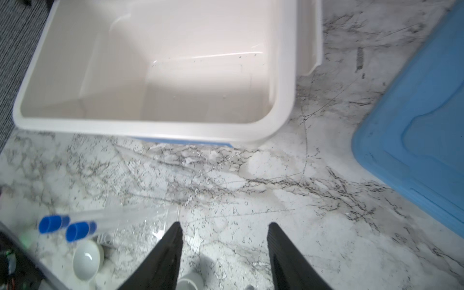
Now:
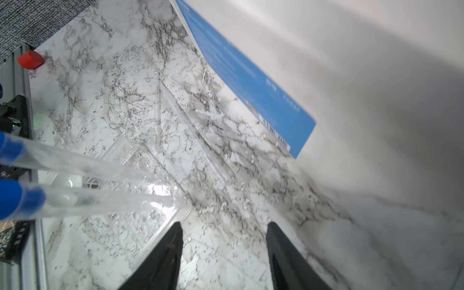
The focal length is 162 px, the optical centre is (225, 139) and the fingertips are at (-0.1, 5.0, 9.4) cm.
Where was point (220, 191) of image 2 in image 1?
[190, 184]
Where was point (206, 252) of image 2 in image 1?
[200, 223]
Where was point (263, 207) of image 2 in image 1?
[217, 175]
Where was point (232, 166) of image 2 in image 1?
[189, 166]
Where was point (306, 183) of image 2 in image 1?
[231, 147]
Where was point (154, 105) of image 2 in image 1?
[120, 163]
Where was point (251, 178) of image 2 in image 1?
[203, 165]
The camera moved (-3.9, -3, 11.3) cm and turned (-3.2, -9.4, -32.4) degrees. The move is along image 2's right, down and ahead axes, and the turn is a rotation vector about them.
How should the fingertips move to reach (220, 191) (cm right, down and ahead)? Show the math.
Match in image 1: (190, 184)
Lens distortion: small
Without the rotation = (190, 184) rotated by (3.2, 9.4, 32.4) degrees = (201, 156)
Parallax in y = 156 - 191 = -35 px
Pixels from centre = 156 - 139 = 17 px
Depth = (focal length * move down - pixels from centre * move ahead) / parallax = (162 * (-3) - 17 * 11.3) / (-35) = (-486 - 192.1) / (-35) = -678.1 / (-35) = 19.4 cm
Right of the camera ≈ -0.6 cm
Down from the camera ≈ 5.8 cm
Offset = (right, down, depth) - fingertips = (-0.6, 5.8, 19.4) - (-0.1, 5.0, 9.4) = (-0.5, 0.8, 10.0) cm
Between the fingers? no
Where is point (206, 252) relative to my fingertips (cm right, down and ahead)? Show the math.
Match in image 1: (200, 223)
Lens distortion: small
Without the rotation = (200, 223) rotated by (3.2, 9.4, 32.4) degrees = (189, 192)
Parallax in y = 192 - 252 = -60 px
Pixels from centre = 192 - 139 = 53 px
Depth = (focal length * move down - pixels from centre * move ahead) / parallax = (162 * (-3) - 53 * 11.3) / (-60) = (-486 - 598.9) / (-60) = -1084.9 / (-60) = 18.1 cm
Right of the camera ≈ -2.1 cm
Down from the camera ≈ 11.9 cm
Offset = (right, down, depth) - fingertips = (-2.1, 11.9, 18.1) - (-0.1, 5.0, 9.4) = (-2.0, 6.9, 8.7) cm
Between the fingers? no
